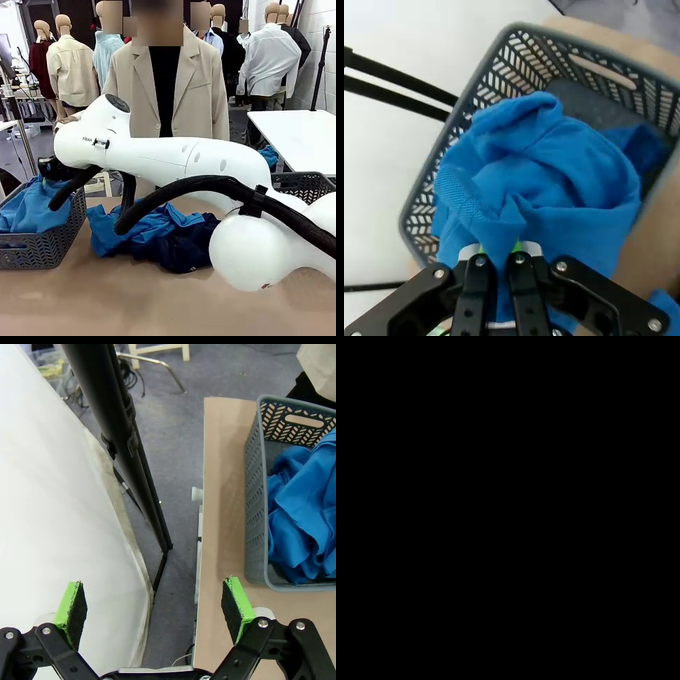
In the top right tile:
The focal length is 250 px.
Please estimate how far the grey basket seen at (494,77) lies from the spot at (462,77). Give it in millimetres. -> ~562 mm
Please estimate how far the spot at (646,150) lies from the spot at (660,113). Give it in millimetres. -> ~53 mm
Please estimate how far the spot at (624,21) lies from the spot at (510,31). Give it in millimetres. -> ~1307 mm
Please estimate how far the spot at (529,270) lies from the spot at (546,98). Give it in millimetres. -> ~108 mm
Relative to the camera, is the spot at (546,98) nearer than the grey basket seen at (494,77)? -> yes
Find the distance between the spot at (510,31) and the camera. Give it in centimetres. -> ~25.9 cm
